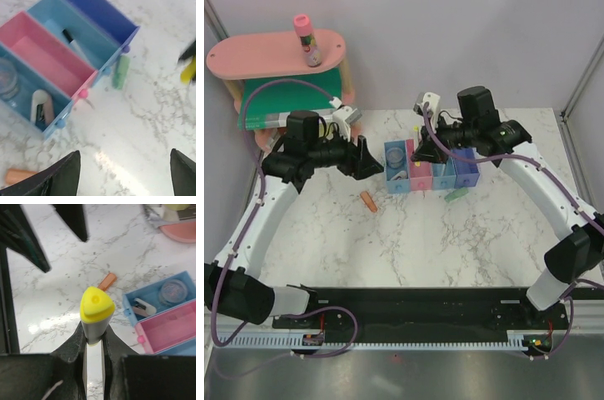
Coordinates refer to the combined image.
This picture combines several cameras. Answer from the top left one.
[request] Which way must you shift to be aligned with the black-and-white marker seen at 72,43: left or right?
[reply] Left
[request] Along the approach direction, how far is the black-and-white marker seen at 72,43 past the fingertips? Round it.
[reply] 35 centimeters
